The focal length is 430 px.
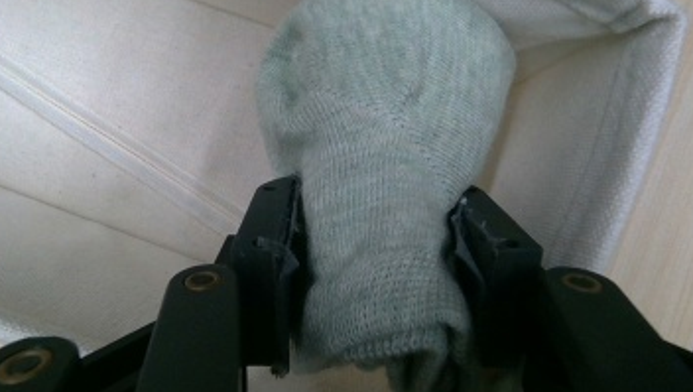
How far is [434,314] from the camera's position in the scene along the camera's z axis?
0.244ft

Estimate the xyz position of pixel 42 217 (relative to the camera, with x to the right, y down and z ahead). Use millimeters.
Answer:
(-128, 9, 174)

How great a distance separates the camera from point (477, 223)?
0.278ft

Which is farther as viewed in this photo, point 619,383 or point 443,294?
point 443,294

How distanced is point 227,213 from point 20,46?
10.8 centimetres

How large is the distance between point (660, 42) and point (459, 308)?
60mm

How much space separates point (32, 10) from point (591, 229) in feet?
0.688

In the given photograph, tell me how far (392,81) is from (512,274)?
0.049 meters

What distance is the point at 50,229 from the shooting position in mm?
175

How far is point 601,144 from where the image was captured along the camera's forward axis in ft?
0.280

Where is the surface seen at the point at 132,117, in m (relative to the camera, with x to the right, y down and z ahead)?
(-0.087, -0.032, 0.169)

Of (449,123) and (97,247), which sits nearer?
(449,123)

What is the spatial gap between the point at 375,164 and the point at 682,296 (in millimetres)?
174

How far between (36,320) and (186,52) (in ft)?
0.424

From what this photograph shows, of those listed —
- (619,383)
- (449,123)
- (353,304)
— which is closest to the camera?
(619,383)

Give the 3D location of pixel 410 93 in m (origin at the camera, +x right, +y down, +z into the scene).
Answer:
(0.014, -0.023, 0.096)

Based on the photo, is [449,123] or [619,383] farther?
[449,123]

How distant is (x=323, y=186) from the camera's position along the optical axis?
0.092 m

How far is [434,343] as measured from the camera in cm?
7.5

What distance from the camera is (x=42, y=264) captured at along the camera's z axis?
176 mm

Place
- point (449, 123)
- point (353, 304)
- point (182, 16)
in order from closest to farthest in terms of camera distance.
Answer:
point (353, 304), point (449, 123), point (182, 16)

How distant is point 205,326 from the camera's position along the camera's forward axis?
0.196 ft

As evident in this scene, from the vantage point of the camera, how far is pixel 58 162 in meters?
0.168
